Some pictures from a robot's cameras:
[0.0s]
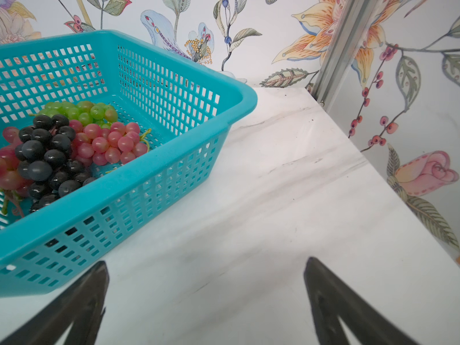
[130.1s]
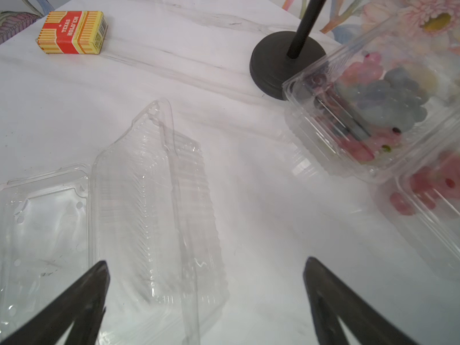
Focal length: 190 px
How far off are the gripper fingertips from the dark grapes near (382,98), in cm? 23.4 cm
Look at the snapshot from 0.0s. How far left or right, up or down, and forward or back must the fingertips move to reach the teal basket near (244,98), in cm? 3.6 cm right, 6.0 cm up and 12.3 cm forward
